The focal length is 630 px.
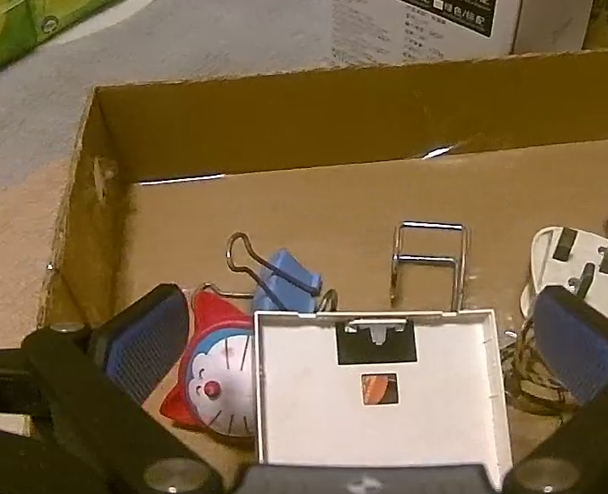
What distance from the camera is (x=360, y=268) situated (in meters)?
0.284

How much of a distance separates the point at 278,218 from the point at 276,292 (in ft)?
0.187

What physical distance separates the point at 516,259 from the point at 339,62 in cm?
17.6

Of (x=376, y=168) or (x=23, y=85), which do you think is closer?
(x=376, y=168)

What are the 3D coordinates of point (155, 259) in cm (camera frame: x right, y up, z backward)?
(-6.8, -0.7, -28.7)

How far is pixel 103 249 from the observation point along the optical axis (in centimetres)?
26.4

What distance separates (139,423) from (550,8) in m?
0.308

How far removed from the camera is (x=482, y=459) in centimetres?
20.0

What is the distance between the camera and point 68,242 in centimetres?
21.8

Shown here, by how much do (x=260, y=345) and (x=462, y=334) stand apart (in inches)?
2.78

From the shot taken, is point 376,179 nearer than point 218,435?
No

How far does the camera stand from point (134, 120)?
0.942 feet

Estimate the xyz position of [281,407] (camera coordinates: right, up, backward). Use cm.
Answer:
(-0.8, -5.2, -20.1)

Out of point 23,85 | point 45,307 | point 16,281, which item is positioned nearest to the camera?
point 45,307

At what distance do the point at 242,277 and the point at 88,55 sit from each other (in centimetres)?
22.3

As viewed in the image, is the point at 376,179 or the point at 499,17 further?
the point at 376,179

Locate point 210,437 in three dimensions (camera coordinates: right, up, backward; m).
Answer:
(-0.036, -0.072, -0.230)

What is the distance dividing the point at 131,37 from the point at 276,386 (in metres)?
0.307

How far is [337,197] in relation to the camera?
0.311m

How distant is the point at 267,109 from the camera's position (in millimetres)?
292

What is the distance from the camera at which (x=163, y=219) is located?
303mm

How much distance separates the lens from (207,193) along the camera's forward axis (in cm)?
31.2

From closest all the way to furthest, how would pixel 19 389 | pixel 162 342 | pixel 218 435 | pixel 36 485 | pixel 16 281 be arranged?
pixel 36 485
pixel 19 389
pixel 162 342
pixel 218 435
pixel 16 281
